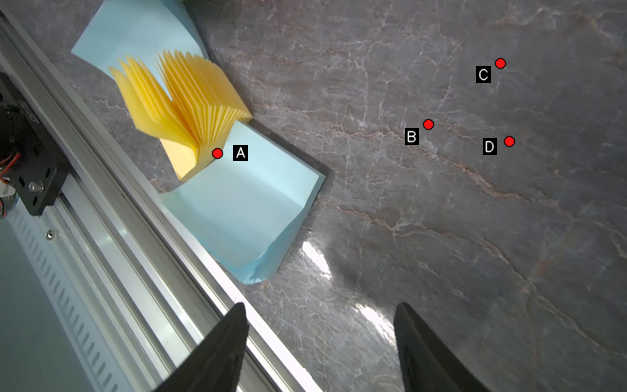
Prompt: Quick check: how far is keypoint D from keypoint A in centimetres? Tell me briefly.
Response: Looks like 19.4 centimeters.

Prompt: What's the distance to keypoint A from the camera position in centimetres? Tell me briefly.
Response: 17.8 centimeters.

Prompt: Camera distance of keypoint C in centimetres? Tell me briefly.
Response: 12.3 centimeters.

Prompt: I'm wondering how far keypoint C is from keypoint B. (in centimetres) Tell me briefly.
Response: Around 4.7 centimeters.

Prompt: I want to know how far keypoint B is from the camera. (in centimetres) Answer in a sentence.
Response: It's roughly 13.3 centimeters from the lens.

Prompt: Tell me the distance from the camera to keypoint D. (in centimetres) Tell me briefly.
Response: 12.0 centimeters or so.

